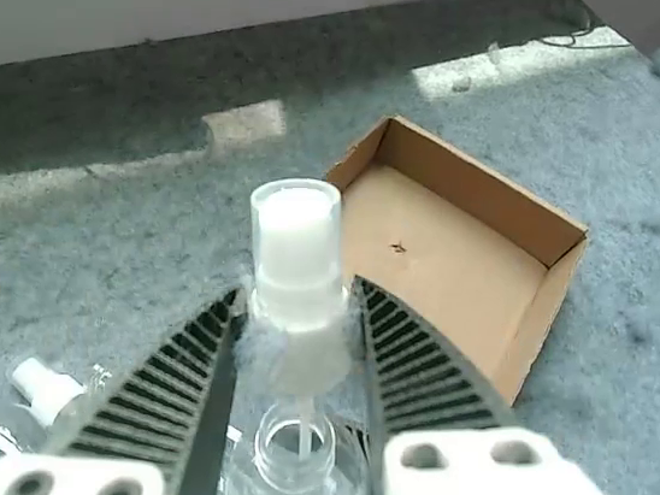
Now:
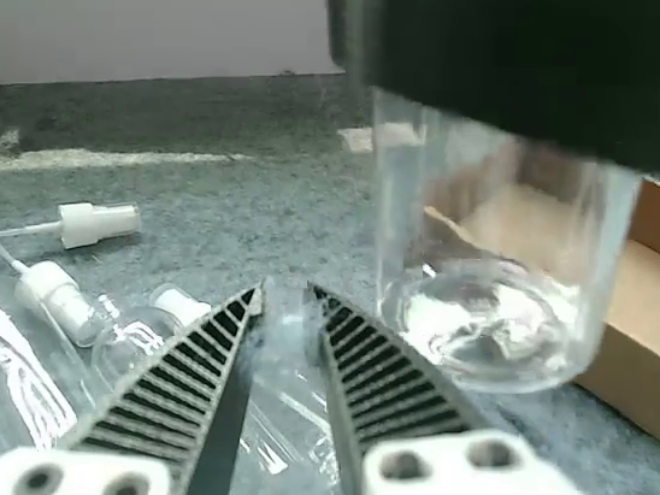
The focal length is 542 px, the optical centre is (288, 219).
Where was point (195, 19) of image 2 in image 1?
[30, 4]
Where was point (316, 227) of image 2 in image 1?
[177, 248]
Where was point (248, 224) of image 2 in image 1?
[107, 256]
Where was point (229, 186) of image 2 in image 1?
[86, 208]
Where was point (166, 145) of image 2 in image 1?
[16, 162]
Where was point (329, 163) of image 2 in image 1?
[192, 163]
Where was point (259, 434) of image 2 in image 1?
hidden
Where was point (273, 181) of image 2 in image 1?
[134, 195]
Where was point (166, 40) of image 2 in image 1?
[1, 29]
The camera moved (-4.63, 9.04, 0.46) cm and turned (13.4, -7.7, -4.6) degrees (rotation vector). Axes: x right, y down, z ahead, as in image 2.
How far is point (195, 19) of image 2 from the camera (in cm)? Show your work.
In image 1: (30, 4)
Lens distortion: small
Corrected for the turn = (30, 4) rotated by (-13.4, 7.7, 4.6) degrees = (138, 133)
Shift in y = 133 - 19 = 114 px
Pixels from centre = 133 - 219 = -86 px
Depth = (focal length × move down - pixels from centre × move ahead) / shift = (542 × 9.04 - (-86) × 0.46) / 114 = (4899.68 - (-39.56)) / 114 = 4939.24 / 114 = 43.3 cm
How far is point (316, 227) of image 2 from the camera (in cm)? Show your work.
In image 1: (177, 248)
Lens distortion: small
Corrected for the turn = (177, 248) rotated by (-13.4, 7.7, 4.6) degrees = (242, 371)
Shift in y = 371 - 227 = 144 px
Pixels from centre = 371 - 219 = 152 px
Depth = (focal length × move down - pixels from centre × move ahead) / shift = (542 × 9.04 - 152 × 0.46) / 144 = (4899.68 - 69.92) / 144 = 4829.76 / 144 = 33.5 cm
